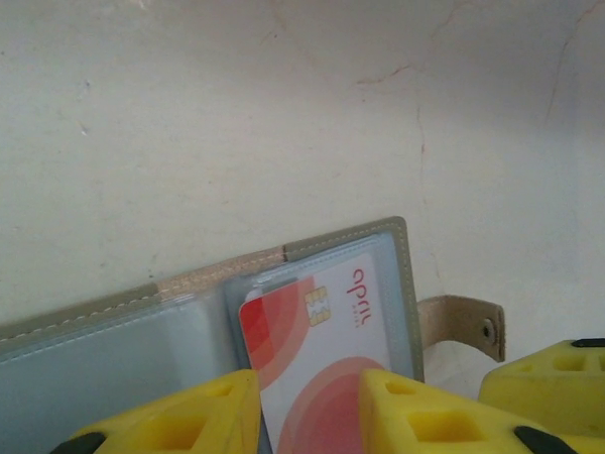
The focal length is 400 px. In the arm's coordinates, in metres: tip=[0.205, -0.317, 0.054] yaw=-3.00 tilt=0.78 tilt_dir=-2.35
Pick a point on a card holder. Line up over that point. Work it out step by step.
Card holder: at (61, 370)
Where the gripper would land: (251, 362)
Error right in the image ≈ -0.047 m
Error up in the image ≈ 0.005 m, ignoring height (the point only appears below the landing spot because of the viewpoint)
Image right, in the arm's axes = (cos(yaw), sin(yaw)) = (cos(-3.00), sin(-3.00)) = (-0.990, -0.141)
Image up, in the arm's axes = (-sin(yaw), cos(yaw)) = (0.141, -0.990)
Move = error right × image right + error up × image up = -0.047 × (-0.990, -0.141) + 0.005 × (0.141, -0.990) = (0.047, 0.002) m
New position = tip + move = (0.205, -0.317) + (0.047, 0.002) = (0.252, -0.315) m
Length of the move = √(0.047² + 0.002²) = 0.047 m
Already lined up (within 0.02 m)? 0.047 ≥ 0.02, so no
